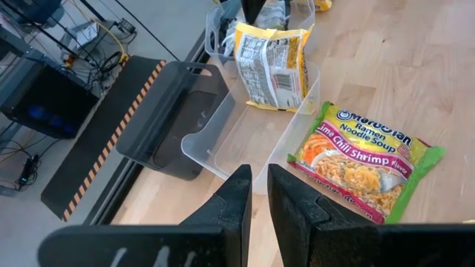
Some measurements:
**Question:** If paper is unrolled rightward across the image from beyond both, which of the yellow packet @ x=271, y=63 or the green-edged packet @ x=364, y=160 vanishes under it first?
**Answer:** the yellow packet

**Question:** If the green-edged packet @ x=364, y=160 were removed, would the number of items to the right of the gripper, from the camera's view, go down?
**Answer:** yes

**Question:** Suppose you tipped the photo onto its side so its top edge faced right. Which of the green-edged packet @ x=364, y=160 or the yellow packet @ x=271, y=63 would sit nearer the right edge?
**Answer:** the yellow packet

